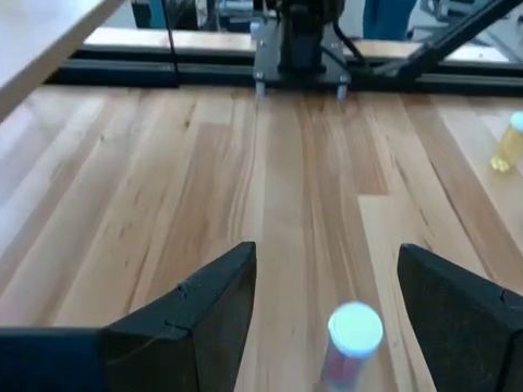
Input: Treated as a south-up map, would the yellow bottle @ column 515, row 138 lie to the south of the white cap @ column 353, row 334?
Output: Yes.
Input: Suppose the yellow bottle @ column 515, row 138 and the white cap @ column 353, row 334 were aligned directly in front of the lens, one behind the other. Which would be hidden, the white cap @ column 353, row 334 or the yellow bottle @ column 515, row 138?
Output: The yellow bottle.
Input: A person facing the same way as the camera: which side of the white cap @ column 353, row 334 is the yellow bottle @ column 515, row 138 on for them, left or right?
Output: Right.
